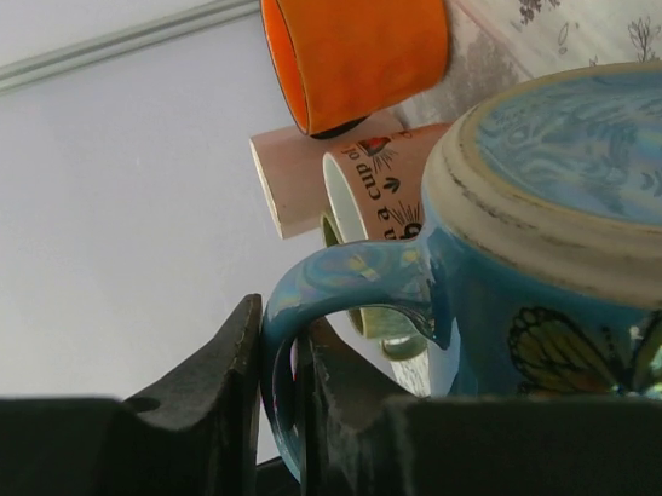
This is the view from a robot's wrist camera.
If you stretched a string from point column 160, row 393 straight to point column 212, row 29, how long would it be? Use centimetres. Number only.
88.7
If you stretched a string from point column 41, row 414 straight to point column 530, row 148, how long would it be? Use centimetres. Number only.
11.7
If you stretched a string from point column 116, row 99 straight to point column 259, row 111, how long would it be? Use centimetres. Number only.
23.7
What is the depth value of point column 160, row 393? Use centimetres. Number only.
7.9
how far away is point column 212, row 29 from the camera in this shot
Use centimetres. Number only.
85.7
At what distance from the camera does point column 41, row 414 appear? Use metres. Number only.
0.032
